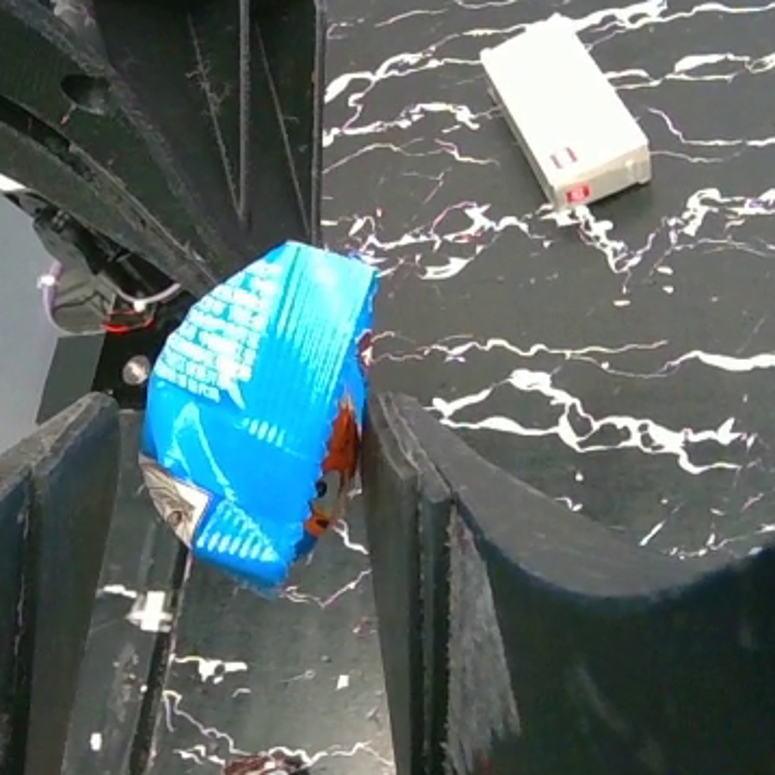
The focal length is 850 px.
The estimated length of the blue packet @ (258, 384) is 5 cm.
The blue packet @ (258, 384) has a width of 3 cm.
The depth of the blue packet @ (258, 384) is 12 cm.
